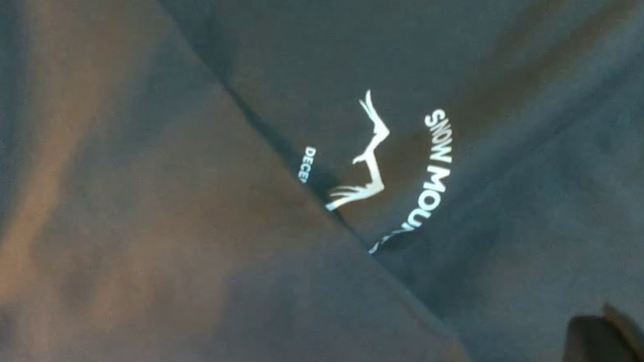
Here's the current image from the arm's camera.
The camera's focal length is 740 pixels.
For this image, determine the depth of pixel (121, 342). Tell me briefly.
Looks like 32.4 cm.
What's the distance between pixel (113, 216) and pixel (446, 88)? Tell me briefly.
Approximately 15.2 cm.
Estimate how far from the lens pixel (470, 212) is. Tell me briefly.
30.2 cm from the camera.
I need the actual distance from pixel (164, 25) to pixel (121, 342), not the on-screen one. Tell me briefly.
approx 13.7 cm
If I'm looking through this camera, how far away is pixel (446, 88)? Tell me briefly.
30.6 cm or so.
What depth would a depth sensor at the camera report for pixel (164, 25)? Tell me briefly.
That's 32.6 cm.
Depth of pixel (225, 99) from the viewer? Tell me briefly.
About 32.1 cm.
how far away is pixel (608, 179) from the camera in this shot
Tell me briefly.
29.3 cm, roughly.
